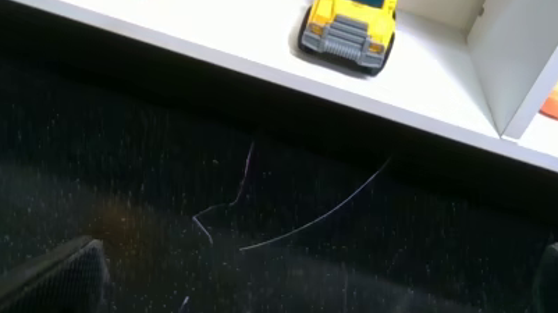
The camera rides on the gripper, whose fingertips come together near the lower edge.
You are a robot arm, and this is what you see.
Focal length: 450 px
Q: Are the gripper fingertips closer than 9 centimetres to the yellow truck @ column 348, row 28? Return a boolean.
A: false
